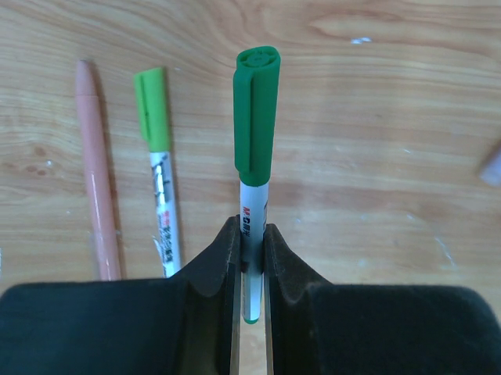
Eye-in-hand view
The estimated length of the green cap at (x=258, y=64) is 0.042 m.
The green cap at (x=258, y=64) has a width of 0.011 m.
